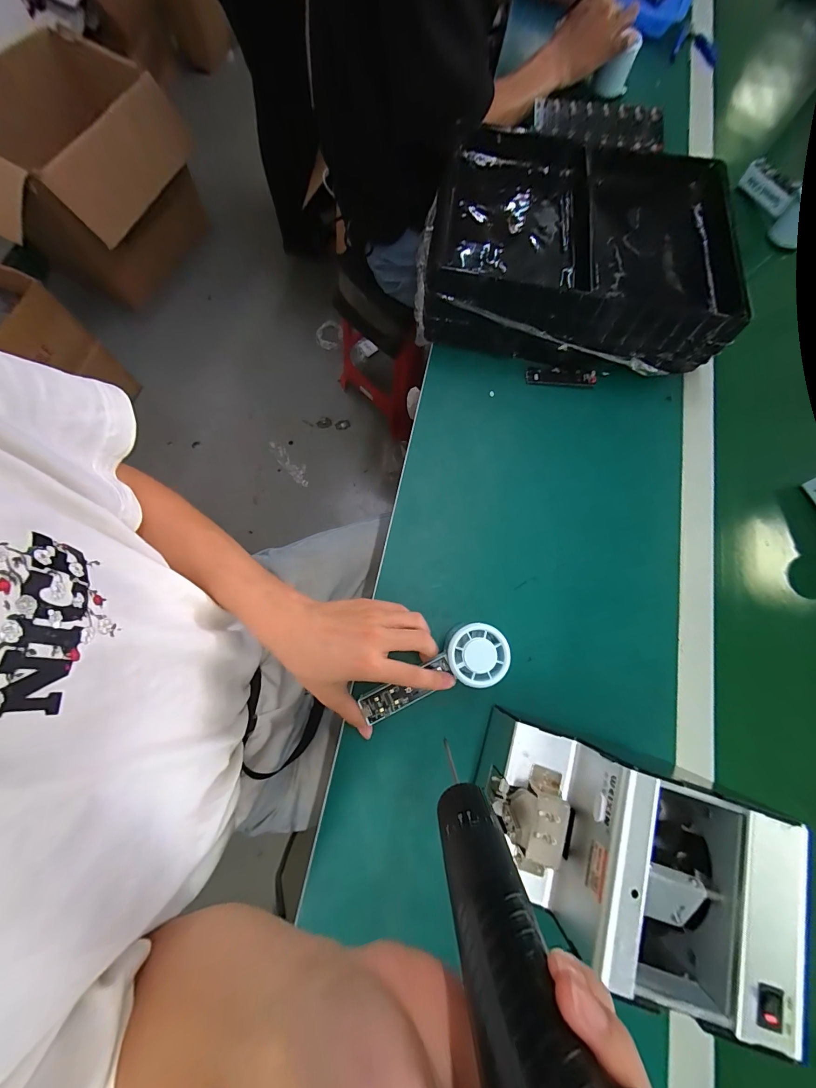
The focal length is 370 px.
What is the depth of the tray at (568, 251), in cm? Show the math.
Opposite edges: (424, 269), (743, 269)
Real span ≈ 43.0 cm
Apparent span = 743 - 424 = 319 px
Distance from the camera = focal length · real span / apparent span = 370 · 43.0 / 319 = 49.9 cm
